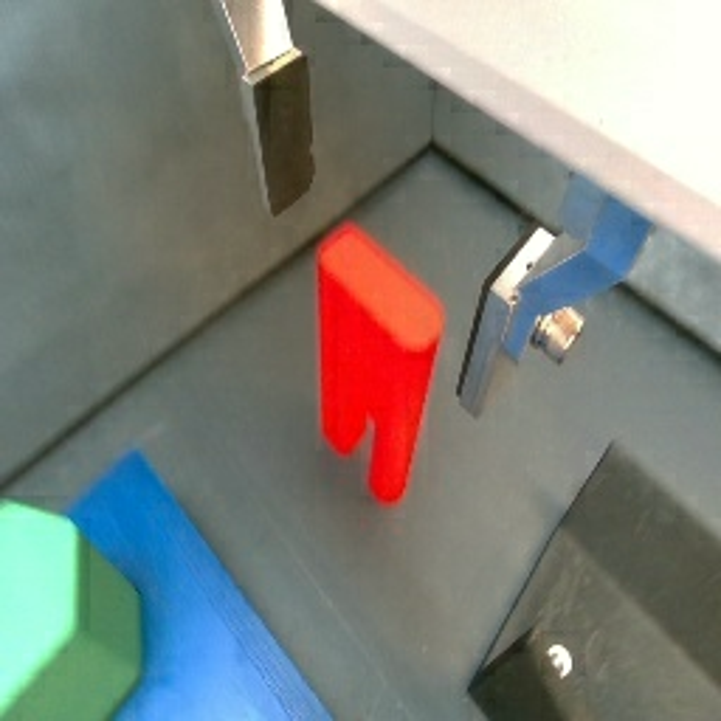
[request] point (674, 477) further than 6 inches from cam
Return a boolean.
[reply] True
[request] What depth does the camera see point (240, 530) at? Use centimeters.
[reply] Maybe 22.1 centimeters.
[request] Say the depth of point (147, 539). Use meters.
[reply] Approximately 0.167 meters.
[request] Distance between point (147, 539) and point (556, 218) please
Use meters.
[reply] About 0.301 meters.
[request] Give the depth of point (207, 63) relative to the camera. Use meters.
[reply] Around 0.265 meters.
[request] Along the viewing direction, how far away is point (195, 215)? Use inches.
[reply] Somewhere near 10.5 inches.
